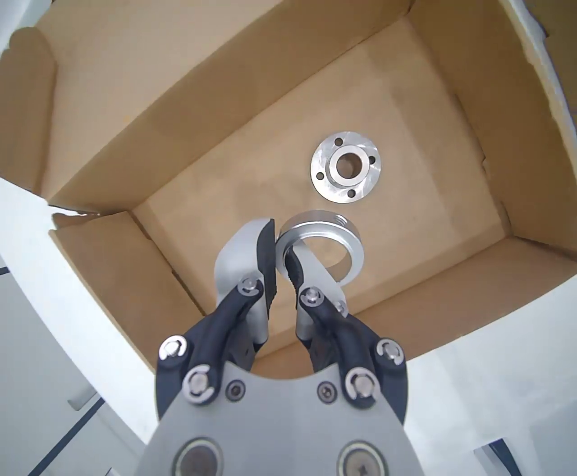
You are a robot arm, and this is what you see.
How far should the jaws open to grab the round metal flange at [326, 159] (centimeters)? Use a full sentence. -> The breadth of the round metal flange at [326, 159] is about 5.6 cm.
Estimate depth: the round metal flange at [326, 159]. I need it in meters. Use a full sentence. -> Seen from the camera, the round metal flange at [326, 159] lies at a depth of 0.174 m.
